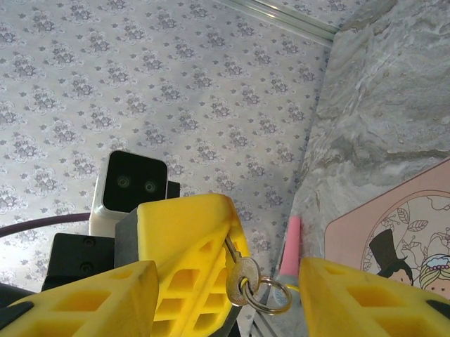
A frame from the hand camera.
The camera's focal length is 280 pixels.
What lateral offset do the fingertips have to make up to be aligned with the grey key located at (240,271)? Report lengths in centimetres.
Right 0.4 cm
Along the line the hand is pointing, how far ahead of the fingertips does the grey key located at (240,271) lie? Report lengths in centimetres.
1.0 cm
